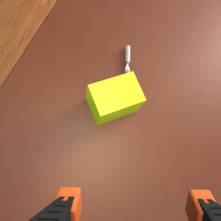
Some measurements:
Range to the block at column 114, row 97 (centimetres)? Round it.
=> It's about 29 centimetres away.
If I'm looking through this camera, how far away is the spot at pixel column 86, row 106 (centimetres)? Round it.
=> 33 centimetres or so.
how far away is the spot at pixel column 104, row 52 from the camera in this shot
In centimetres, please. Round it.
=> 36 centimetres, roughly.
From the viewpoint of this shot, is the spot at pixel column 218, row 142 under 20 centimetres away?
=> No
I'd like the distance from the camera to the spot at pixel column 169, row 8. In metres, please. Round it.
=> Somewhere near 0.42 metres.
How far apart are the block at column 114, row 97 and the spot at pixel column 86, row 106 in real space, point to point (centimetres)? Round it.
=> Looks like 6 centimetres.
